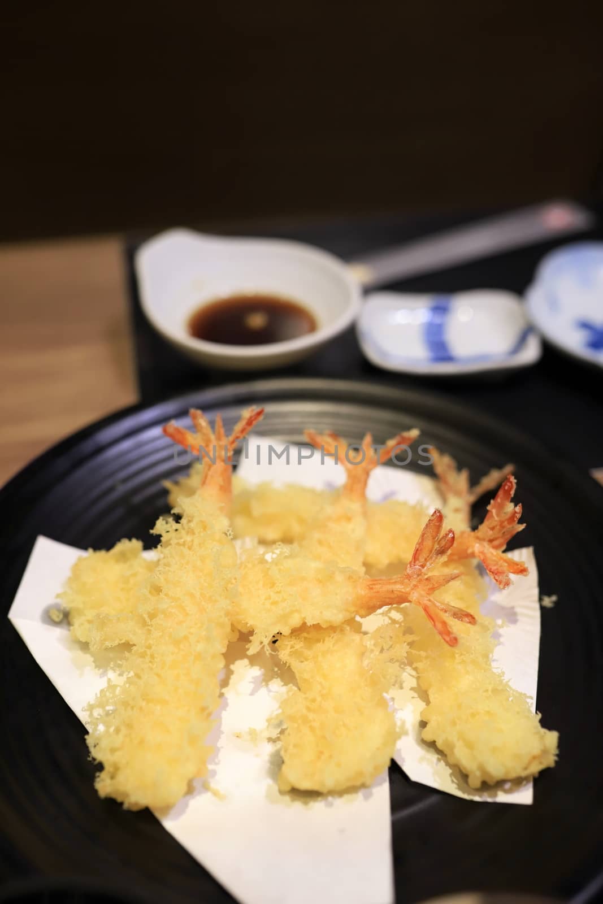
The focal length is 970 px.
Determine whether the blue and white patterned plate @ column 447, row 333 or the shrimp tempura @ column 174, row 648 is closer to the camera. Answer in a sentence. The shrimp tempura is closer to the camera.
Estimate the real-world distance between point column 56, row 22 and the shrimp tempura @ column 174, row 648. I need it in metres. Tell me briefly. 0.519 m or so.
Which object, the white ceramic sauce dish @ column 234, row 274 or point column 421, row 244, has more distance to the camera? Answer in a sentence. Point column 421, row 244 is further away.
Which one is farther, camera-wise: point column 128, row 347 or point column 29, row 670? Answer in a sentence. Point column 128, row 347 sits farther back.
